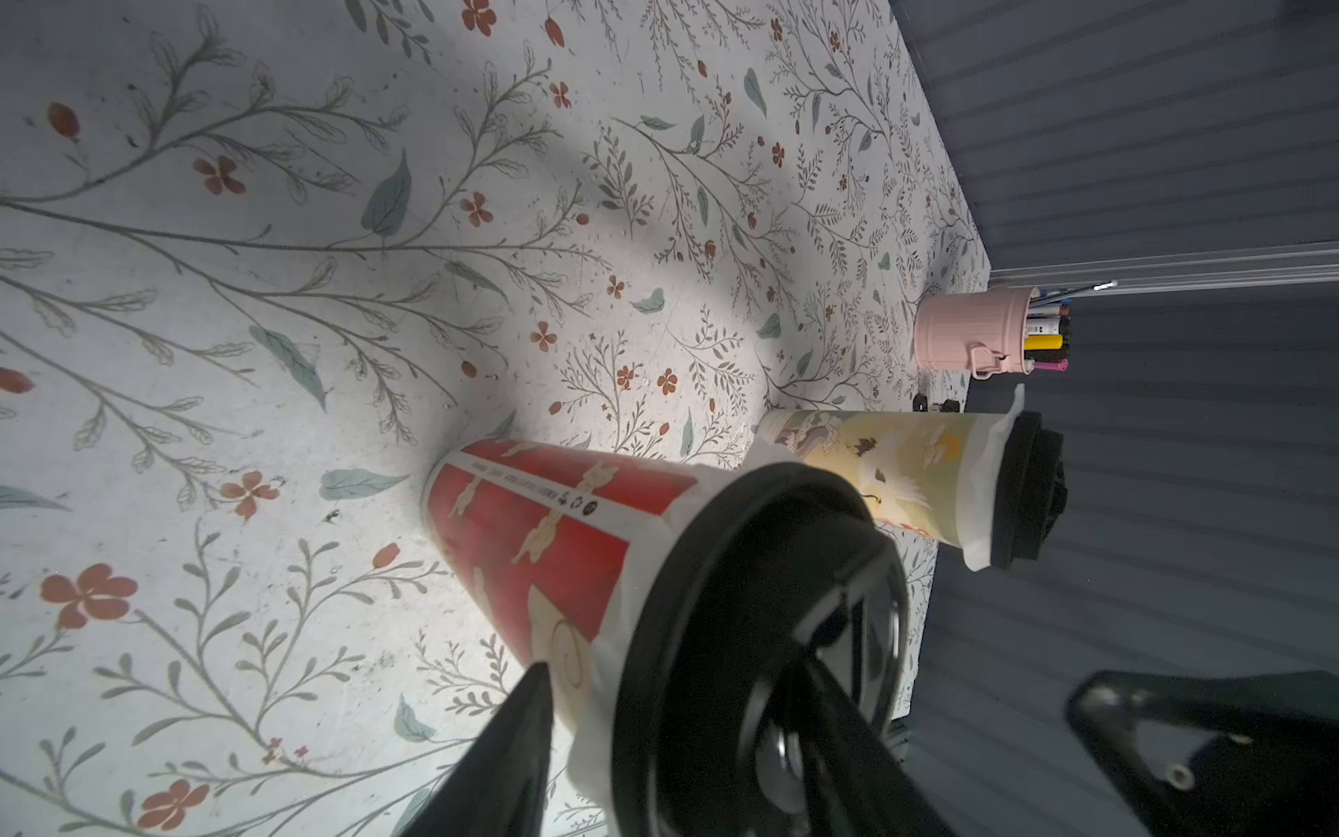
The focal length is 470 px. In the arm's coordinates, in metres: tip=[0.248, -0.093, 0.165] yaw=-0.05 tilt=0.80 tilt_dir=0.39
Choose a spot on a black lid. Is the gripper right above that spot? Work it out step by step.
Black lid: at (1029, 492)
Going straight down, the gripper lands at: (668, 684)
Gap right in the picture ≈ 0.250 m
Gap up in the picture ≈ -0.013 m, after correcting for the viewing angle (in raw pixels, the point is above the landing spot)
Picture right, in the arm's axes = (cos(yaw), sin(yaw)) = (cos(-0.05), sin(-0.05)) = (0.999, -0.050)
Picture up, in the arm's axes = (-sin(yaw), cos(yaw)) = (0.050, 0.999)
Move = gap right × picture right + gap up × picture up = 0.250 × (0.999, -0.050) + (-0.013) × (0.050, 0.999) = (0.249, -0.025) m
Goal = tip + move = (0.248, -0.093) + (0.249, -0.025) = (0.497, -0.118) m
Distance to move = √(0.249² + (-0.025)²) = 0.250 m
Lined up (within 0.02 m)? 0.250 ≥ 0.02, so no
